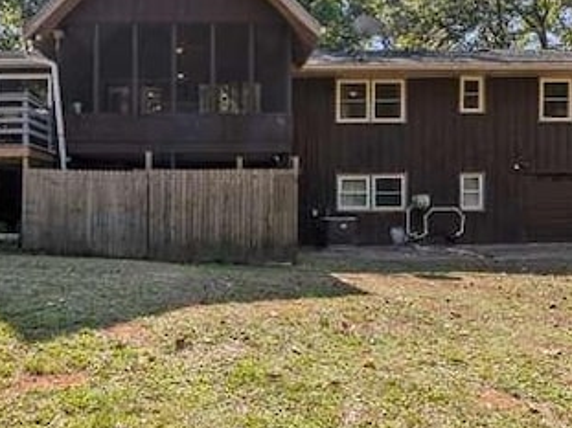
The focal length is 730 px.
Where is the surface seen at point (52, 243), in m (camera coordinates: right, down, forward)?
(-4.37, 0.55, 13.32)

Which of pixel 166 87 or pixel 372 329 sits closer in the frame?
pixel 372 329

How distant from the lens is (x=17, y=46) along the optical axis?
1463 inches

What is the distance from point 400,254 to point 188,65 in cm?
736

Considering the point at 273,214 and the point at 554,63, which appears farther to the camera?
the point at 554,63

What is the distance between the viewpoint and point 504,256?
16.3 m

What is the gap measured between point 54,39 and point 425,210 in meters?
10.3

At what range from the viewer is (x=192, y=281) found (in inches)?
374

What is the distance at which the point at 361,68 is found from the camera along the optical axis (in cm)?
1886

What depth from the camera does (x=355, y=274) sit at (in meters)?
12.1

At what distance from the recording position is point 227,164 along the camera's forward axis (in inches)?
704

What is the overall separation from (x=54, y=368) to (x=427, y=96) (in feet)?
51.4

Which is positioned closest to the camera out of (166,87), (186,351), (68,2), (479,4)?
(186,351)

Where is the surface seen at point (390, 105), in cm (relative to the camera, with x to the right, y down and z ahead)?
(272, -286, 1962)

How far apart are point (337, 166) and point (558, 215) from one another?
6073mm

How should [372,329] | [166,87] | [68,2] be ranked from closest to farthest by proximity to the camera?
1. [372,329]
2. [68,2]
3. [166,87]

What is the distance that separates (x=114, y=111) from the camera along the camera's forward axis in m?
18.1

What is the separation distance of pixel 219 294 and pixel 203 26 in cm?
1003

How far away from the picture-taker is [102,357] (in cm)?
590

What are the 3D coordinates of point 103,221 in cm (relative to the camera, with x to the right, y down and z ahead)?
(-336, 13, 1323)

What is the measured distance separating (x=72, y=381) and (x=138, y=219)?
7975mm

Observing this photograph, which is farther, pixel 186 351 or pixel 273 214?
pixel 273 214

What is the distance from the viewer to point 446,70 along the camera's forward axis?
19.1 m
